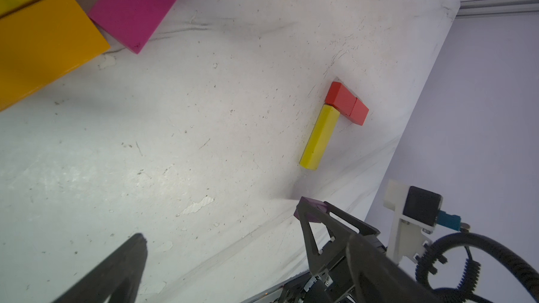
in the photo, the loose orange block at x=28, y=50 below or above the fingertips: Above.
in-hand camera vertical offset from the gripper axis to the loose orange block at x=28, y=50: Up: 7.7 cm.
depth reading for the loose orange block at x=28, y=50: 9.6 cm.
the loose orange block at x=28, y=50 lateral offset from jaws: Left: 10.6 cm.
